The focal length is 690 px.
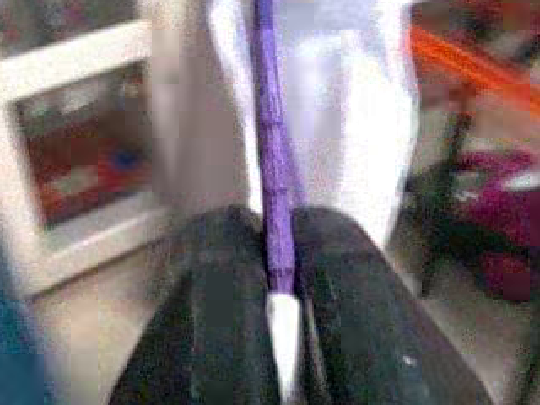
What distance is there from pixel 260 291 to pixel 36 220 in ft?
3.369

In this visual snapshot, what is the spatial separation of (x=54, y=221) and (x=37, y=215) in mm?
47

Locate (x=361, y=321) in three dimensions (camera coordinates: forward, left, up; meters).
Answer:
(0.069, -0.009, -0.012)

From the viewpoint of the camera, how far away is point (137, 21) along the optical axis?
921 mm

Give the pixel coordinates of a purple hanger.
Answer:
(257, 14)

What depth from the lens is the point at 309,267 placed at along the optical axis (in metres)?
0.078

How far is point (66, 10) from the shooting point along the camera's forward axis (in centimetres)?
88.6

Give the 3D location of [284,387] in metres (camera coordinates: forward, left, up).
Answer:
(0.068, -0.001, -0.018)

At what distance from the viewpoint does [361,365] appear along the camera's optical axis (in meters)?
0.065

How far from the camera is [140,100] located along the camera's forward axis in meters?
1.028

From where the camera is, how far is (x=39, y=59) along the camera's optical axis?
0.859m

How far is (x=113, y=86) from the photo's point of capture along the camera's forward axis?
39.13 inches

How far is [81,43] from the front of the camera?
0.884m

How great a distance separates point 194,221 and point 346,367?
3.0cm
